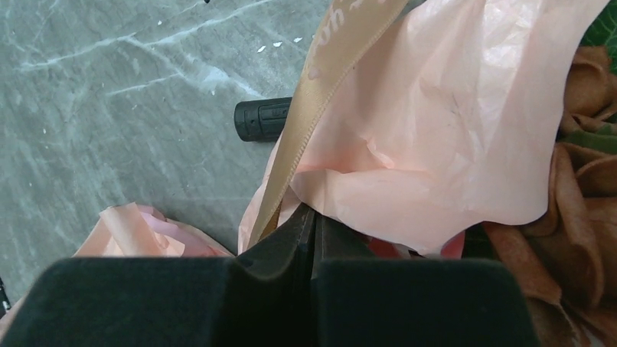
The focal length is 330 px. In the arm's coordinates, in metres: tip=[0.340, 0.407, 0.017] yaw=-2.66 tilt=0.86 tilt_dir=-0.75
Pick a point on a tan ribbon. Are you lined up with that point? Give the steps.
Tan ribbon: pixel (370, 0)
Going straight down, the gripper lands at: (323, 200)
Error right in the image ≈ 0.029 m
Error up in the image ≈ 0.077 m
Image right, in the arm's axes = (cos(yaw), sin(yaw)) = (cos(-2.66), sin(-2.66)) = (-0.886, -0.463)
Image up, in the arm's axes = (-sin(yaw), cos(yaw)) = (0.463, -0.886)
Move = error right * image right + error up * image up = 0.029 * (-0.886, -0.463) + 0.077 * (0.463, -0.886) = (0.010, -0.082) m
Target = tip + move = (0.340, 0.407) + (0.010, -0.082) = (0.350, 0.325) m
Length of the move = sqrt(0.010^2 + (-0.082)^2) = 0.083 m
Lined up (within 0.02 m)? 0.083 >= 0.02, so no
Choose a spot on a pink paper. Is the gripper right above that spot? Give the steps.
Pink paper: pixel (425, 163)
Going straight down, the gripper lands at: (323, 200)
Error right in the image ≈ 0.050 m
Error up in the image ≈ 0.021 m
Image right, in the arm's axes = (cos(yaw), sin(yaw)) = (cos(-2.66), sin(-2.66)) = (-0.886, -0.463)
Image up, in the arm's axes = (-sin(yaw), cos(yaw)) = (0.463, -0.886)
Move = error right * image right + error up * image up = 0.050 * (-0.886, -0.463) + 0.021 * (0.463, -0.886) = (-0.035, -0.042) m
Target = tip + move = (0.340, 0.407) + (-0.035, -0.042) = (0.305, 0.365) m
Length of the move = sqrt((-0.035)^2 + (-0.042)^2) = 0.055 m
Lined up (within 0.02 m)? 0.055 >= 0.02, so no
